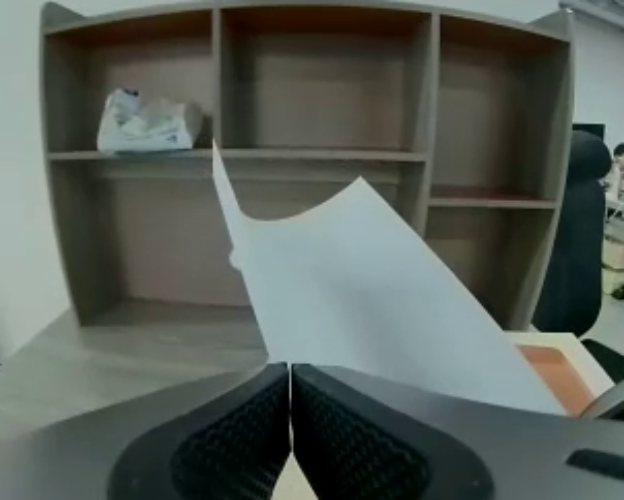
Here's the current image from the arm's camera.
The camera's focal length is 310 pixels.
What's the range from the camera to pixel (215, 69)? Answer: The camera sees pixel (215, 69) at a depth of 0.372m.
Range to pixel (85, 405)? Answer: From the lens, pixel (85, 405) is about 0.370m away.
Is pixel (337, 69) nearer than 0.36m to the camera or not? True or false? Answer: False
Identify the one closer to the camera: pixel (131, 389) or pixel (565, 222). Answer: Between pixel (131, 389) and pixel (565, 222), the one more in the foreground is pixel (131, 389).
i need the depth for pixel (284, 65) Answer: The distance between the lens and pixel (284, 65) is 0.489m.
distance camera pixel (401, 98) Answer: Seen from the camera, pixel (401, 98) lies at a depth of 0.516m.
